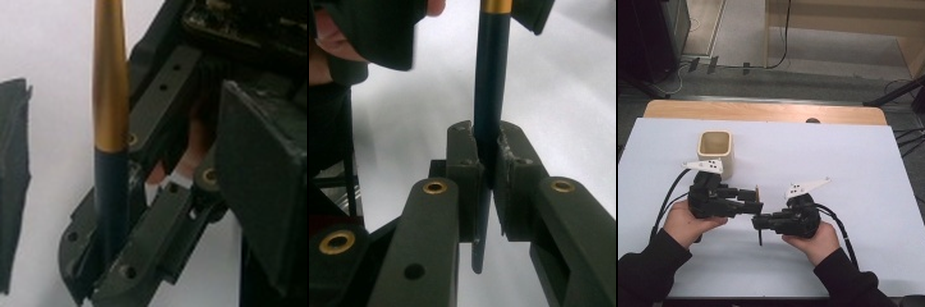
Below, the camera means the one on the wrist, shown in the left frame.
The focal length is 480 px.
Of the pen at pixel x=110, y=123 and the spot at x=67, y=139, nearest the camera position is the pen at pixel x=110, y=123.
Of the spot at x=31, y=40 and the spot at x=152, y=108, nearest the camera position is the spot at x=152, y=108.
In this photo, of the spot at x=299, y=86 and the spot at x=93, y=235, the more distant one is the spot at x=299, y=86.
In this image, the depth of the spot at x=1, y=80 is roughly 11 inches.
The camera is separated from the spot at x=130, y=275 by 5 inches.
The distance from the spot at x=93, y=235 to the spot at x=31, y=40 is 9 inches.
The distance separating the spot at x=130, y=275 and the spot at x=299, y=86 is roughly 4 inches.
